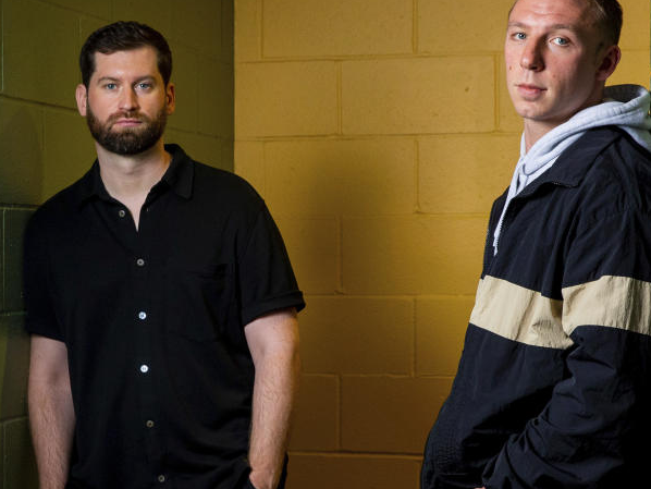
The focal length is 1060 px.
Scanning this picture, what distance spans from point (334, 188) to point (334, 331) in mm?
467

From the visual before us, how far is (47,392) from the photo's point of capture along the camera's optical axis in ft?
8.11

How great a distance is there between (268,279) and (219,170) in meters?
0.31

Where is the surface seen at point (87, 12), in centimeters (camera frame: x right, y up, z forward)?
(-62, 61, 284)

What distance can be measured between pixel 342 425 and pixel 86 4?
153 centimetres

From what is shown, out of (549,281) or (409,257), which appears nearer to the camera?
(549,281)

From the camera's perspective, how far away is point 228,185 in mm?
2528

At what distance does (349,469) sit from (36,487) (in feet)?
3.83

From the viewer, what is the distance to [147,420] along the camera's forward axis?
7.77 feet

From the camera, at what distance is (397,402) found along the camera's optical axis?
134 inches

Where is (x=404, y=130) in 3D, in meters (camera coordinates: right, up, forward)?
(0.25, 0.37, 3.42)

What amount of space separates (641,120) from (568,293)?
13.6 inches

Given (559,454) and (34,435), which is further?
(34,435)

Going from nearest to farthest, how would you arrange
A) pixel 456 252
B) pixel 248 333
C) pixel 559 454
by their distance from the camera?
pixel 559 454 < pixel 248 333 < pixel 456 252

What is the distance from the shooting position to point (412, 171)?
11.2 feet

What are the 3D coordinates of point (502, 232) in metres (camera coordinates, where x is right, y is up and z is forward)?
(0.30, 0.02, 1.79)

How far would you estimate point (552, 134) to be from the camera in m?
1.77

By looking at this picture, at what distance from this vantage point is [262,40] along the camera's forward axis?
11.7ft

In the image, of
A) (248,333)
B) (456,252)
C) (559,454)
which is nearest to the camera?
(559,454)

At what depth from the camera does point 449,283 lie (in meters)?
3.38

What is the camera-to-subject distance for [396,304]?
3418 mm

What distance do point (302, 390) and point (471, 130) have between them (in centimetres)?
101

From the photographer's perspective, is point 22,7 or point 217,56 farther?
point 217,56
